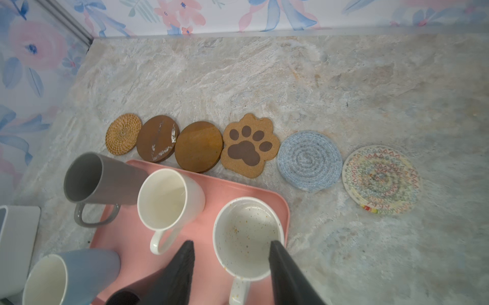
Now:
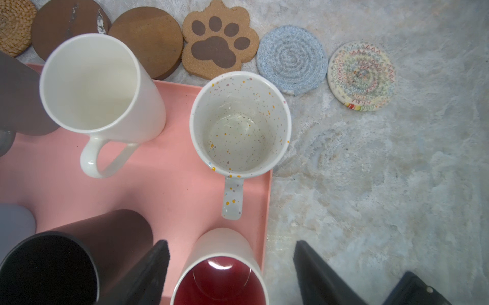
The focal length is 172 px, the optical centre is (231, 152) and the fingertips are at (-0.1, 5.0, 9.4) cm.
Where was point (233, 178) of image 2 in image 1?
[238, 278]
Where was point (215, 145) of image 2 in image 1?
[238, 229]
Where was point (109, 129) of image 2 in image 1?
[166, 230]
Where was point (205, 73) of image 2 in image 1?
[236, 169]
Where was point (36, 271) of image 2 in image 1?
out of view
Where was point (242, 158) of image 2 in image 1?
[258, 245]
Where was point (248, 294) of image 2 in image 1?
out of view
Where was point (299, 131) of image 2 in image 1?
[313, 226]
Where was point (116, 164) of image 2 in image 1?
[169, 241]
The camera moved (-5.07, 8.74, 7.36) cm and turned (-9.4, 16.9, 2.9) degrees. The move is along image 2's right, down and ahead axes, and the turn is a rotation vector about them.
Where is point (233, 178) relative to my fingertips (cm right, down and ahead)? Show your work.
Same point in image 1: (238, 278)
Lens distortion: small, but non-square pixels can throw off triangulation
Depth: about 14.6 cm
Right of the camera = (x - centre x) * depth / focal length = (233 - 231) * 14.6 / 172 = 0.2 cm
Down from the camera = (y - centre y) * depth / focal length = (178 - 152) * 14.6 / 172 = 2.2 cm
From the fingertips = (right, down, depth) - fingertips = (0.2, 2.2, 14.6) - (-0.1, 5.0, 9.4) = (0.3, -2.8, 5.2) cm
Between the fingers? no
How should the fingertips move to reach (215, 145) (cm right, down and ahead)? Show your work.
Same point in image 1: (238, 229)
Lens distortion: small, but non-square pixels can throw off triangulation
Depth: about 23.5 cm
Right of the camera = (x - centre x) * depth / focal length = (215 - 231) * 23.5 / 172 = -2.2 cm
Down from the camera = (y - centre y) * depth / focal length = (145 - 152) * 23.5 / 172 = -1.0 cm
From the fingertips = (right, down, depth) - fingertips = (-2.2, -1.0, 23.5) - (-0.1, 5.0, 9.4) = (-2.1, -6.0, 14.1) cm
Between the fingers? no
